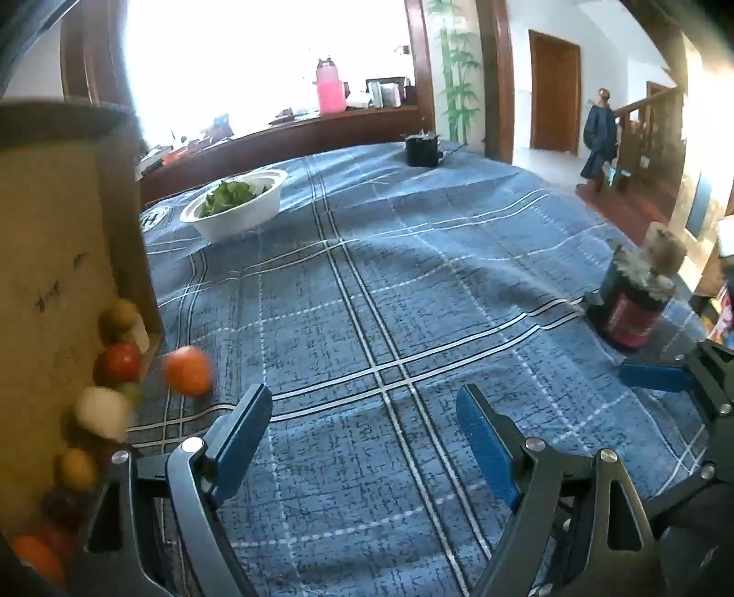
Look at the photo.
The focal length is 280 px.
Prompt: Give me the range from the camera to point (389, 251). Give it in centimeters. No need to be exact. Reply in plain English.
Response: Point (389, 251) is at a depth of 24 cm.

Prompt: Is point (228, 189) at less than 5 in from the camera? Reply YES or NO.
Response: NO.

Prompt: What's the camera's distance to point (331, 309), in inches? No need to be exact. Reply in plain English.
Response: Measured from the camera, point (331, 309) is 8 in away.

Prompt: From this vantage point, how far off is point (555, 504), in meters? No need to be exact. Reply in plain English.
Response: The z-distance from the camera to point (555, 504) is 0.04 m.

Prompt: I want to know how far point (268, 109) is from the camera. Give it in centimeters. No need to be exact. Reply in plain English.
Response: From the lens, point (268, 109) is about 77 cm away.

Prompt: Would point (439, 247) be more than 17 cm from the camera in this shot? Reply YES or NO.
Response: YES.

